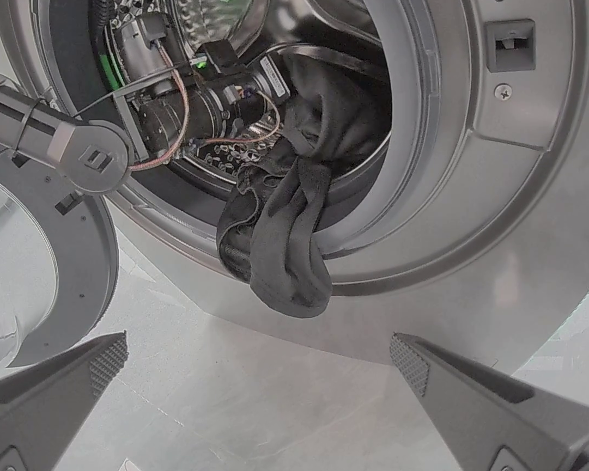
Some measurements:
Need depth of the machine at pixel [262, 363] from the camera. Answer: 0.528 metres
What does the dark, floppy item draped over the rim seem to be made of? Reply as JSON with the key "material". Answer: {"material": "fabric"}
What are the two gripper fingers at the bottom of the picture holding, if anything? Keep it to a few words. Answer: Nothing; they're open and empty
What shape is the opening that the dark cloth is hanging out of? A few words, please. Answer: Round, like a circle
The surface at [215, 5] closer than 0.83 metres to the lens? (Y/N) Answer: Y
